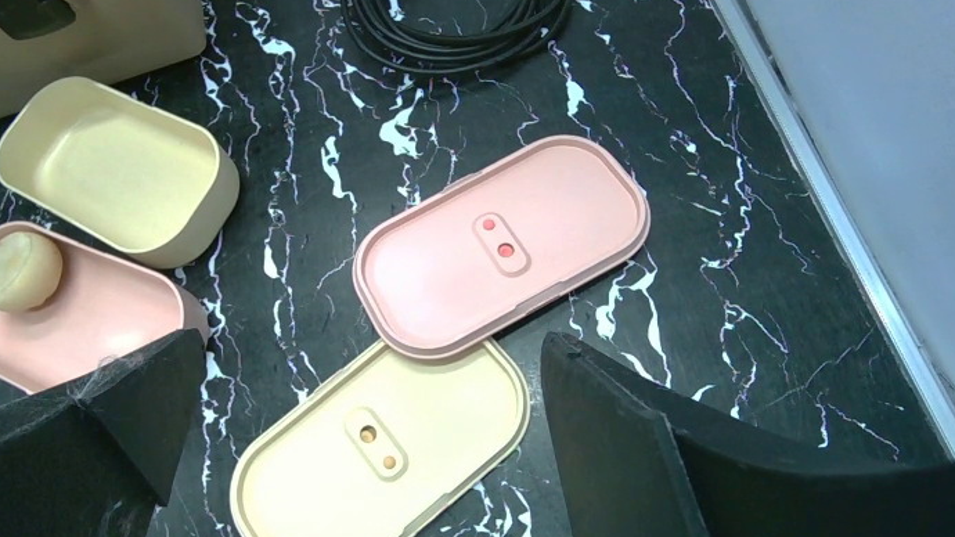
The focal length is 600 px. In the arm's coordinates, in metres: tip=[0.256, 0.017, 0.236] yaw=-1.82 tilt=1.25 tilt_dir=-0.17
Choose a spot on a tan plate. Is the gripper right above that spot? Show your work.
Tan plate: pixel (407, 426)
Going straight down, the gripper lands at: (466, 437)
Offset right in the picture ≈ -0.035 m
Offset up in the picture ≈ 0.008 m
Picture right, in the arm's axes = (cos(yaw), sin(yaw)) = (cos(-1.82), sin(-1.82)) = (-0.247, -0.969)
Picture up, in the arm's axes = (-sin(yaw), cos(yaw)) = (0.969, -0.247)
Move = offset right * picture right + offset up * picture up = -0.035 * (-0.247, -0.969) + 0.008 * (0.969, -0.247) = (0.016, 0.032) m
New position = tip + move = (0.256, 0.017) + (0.016, 0.032) = (0.272, 0.049) m
Length of the move = sqrt(0.016^2 + 0.032^2) = 0.036 m
Lined up (within 0.02 m)? 0.036 >= 0.02, so no
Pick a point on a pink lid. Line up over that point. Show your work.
Pink lid: pixel (537, 222)
Going straight down, the gripper lands at: (466, 437)
Offset right in the picture ≈ 0.052 m
Offset up in the picture ≈ 0.132 m
Picture right, in the arm's axes = (cos(yaw), sin(yaw)) = (cos(-1.82), sin(-1.82)) = (-0.247, -0.969)
Picture up, in the arm's axes = (-sin(yaw), cos(yaw)) = (0.969, -0.247)
Move = offset right * picture right + offset up * picture up = 0.052 * (-0.247, -0.969) + 0.132 * (0.969, -0.247) = (0.115, -0.083) m
New position = tip + move = (0.256, 0.017) + (0.115, -0.083) = (0.371, -0.066) m
Length of the move = sqrt(0.115^2 + (-0.083)^2) = 0.142 m
Lined up already (within 0.02 m)? 0.142 >= 0.02, so no
